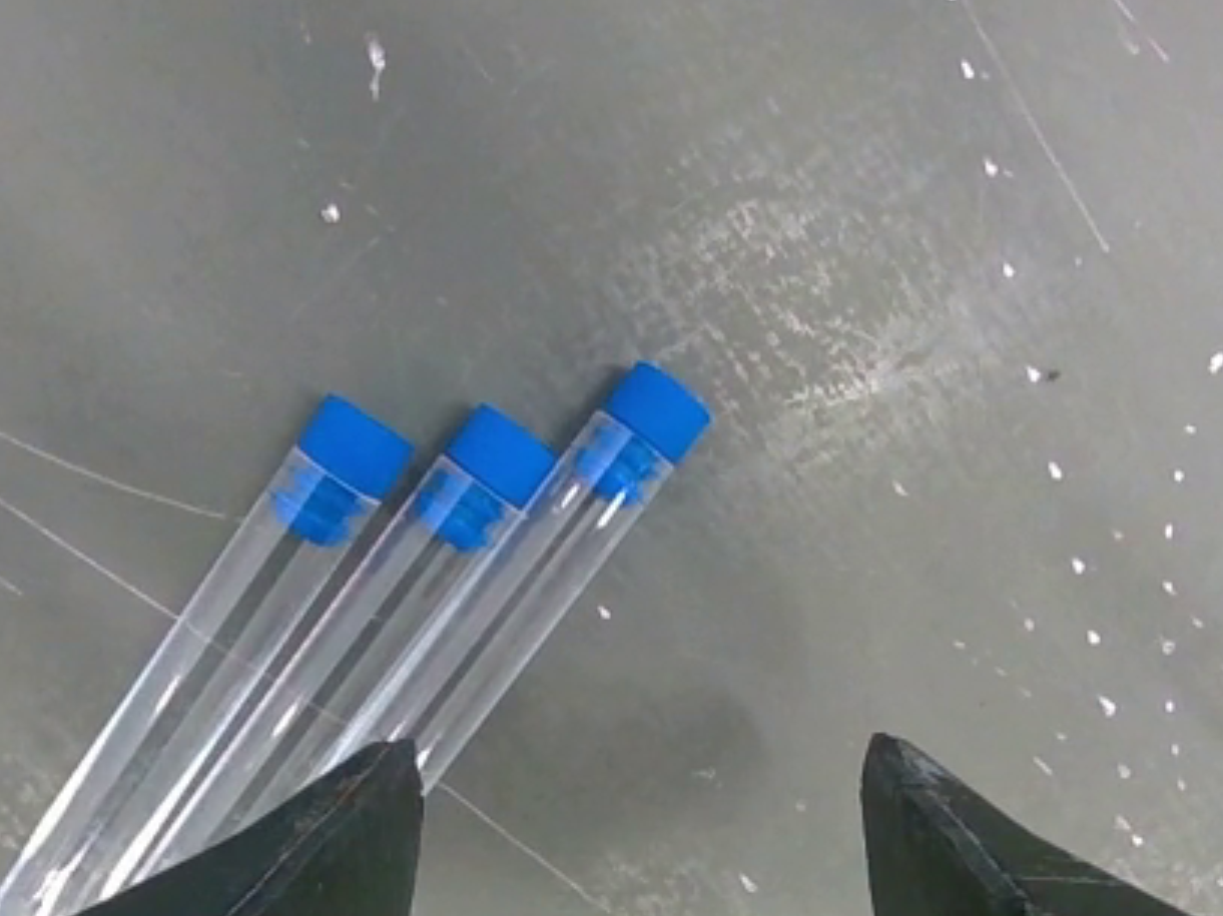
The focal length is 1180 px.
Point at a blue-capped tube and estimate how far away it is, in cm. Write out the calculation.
Location: (256, 605)
Edges: (153, 658), (233, 711)
Span in pixels = sqrt((233 - 153)^2 + (711 - 658)^2) = 96 px
Actual span ≈ 1.3 cm
Distance = focal length * actual span / span in pixels = 1180 * 1.3 / 96 = 16.0 cm
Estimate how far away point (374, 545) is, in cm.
15.8
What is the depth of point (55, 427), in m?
0.148
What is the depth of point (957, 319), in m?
0.169
